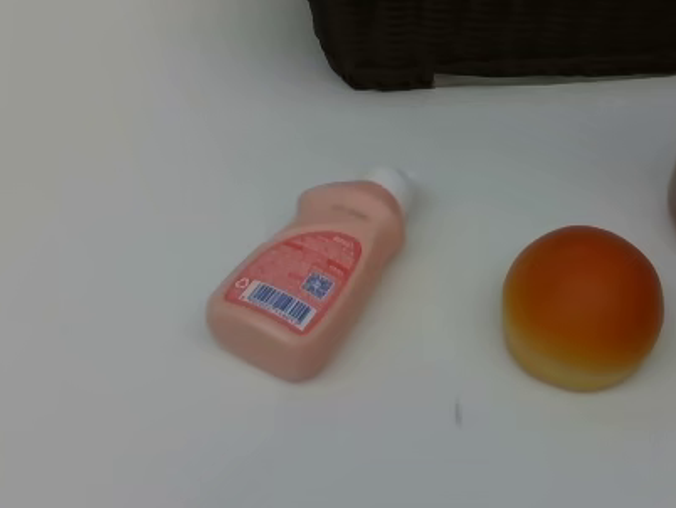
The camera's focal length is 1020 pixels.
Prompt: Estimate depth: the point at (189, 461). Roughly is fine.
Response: ~41 cm

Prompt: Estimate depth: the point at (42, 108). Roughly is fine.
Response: ~56 cm

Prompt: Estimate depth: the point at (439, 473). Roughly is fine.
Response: ~41 cm

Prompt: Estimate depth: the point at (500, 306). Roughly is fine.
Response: ~47 cm

